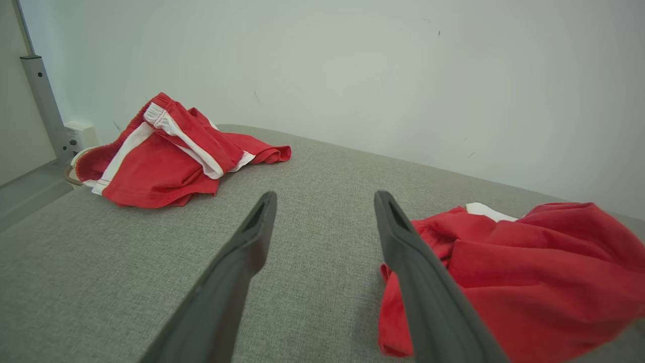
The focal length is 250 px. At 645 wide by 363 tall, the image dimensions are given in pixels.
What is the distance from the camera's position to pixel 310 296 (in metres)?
0.188

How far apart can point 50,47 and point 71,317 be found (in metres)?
0.864

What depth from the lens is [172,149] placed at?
0.876ft

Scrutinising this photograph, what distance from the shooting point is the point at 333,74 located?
1.831 feet

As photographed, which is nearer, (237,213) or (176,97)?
(237,213)

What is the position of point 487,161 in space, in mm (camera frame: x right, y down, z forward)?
(402, -32, 592)

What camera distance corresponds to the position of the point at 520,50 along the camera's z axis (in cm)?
48.5

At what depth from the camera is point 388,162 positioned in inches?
16.68

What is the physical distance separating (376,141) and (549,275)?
468 mm

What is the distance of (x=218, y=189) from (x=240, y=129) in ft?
0.798

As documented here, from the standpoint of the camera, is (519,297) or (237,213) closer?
(519,297)

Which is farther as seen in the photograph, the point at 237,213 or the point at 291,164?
the point at 291,164

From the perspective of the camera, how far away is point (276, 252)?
21.5 centimetres

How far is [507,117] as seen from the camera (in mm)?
544

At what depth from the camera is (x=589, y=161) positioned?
555 mm

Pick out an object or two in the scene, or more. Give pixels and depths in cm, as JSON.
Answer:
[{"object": "garment", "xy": [529, 273], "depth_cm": 17.2}]

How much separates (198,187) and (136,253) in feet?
0.260

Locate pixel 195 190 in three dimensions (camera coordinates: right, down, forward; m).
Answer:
(-0.126, 0.016, 0.248)
